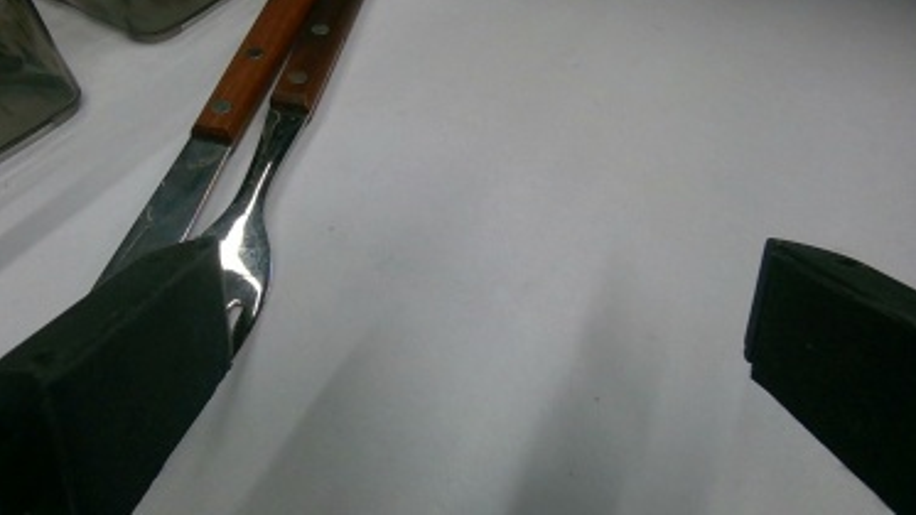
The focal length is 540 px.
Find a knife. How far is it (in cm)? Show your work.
Location: (182, 187)
Edge pixels: (199, 117), (239, 141)
Span in pixels = sqrt((239 - 199)^2 + (141 - 117)^2) = 47 px
Physical span: about 1.4 cm
Distance = focal length * physical span / span in pixels = 540 * 1.4 / 47 = 16.1 cm
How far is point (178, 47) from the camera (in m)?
0.190
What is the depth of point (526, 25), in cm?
21.7
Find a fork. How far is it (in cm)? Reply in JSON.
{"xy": [239, 253], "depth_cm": 14.1}
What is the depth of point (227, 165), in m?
0.159
